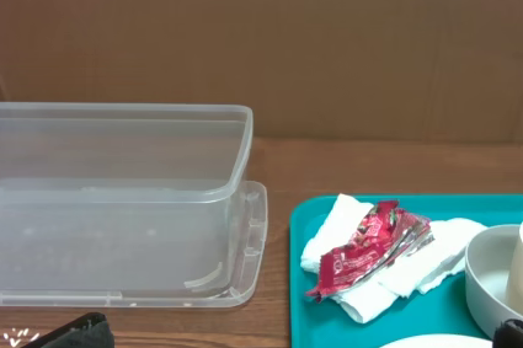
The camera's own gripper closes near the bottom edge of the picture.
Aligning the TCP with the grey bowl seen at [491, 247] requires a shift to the right.
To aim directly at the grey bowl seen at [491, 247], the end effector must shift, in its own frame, down.
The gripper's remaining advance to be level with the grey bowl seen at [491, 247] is 212 mm.
